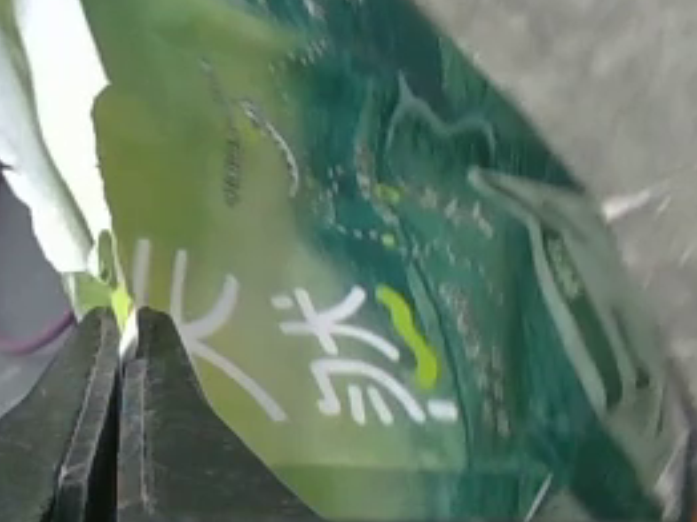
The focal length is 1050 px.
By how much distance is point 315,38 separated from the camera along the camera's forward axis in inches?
8.81

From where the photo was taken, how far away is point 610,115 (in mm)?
356

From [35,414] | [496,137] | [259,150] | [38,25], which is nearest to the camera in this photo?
[35,414]

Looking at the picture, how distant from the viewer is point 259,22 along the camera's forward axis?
0.21 m

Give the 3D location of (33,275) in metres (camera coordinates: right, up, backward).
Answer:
(-0.160, -0.008, -0.517)

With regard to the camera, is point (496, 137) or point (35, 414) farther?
point (496, 137)

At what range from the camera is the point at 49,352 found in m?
0.48

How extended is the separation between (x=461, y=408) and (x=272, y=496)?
113 mm

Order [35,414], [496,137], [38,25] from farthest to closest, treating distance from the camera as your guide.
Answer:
[496,137]
[38,25]
[35,414]

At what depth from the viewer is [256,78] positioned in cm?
19.8

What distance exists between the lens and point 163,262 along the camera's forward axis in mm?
153

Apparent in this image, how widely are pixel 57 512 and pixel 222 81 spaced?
0.12m

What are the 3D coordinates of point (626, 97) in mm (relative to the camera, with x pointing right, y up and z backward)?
(89, 53, -355)

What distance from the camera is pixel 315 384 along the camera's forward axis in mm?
171

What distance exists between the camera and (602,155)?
13.85 inches

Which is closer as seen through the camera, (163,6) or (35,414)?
(35,414)

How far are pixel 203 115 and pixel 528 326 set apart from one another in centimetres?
8.4

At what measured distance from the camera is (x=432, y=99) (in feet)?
0.81

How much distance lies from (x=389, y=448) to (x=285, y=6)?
0.327 ft

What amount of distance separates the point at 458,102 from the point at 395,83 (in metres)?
0.02

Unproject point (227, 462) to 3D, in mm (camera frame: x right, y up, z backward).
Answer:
(-10, -17, -90)

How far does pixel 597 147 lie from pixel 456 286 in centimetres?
16.1
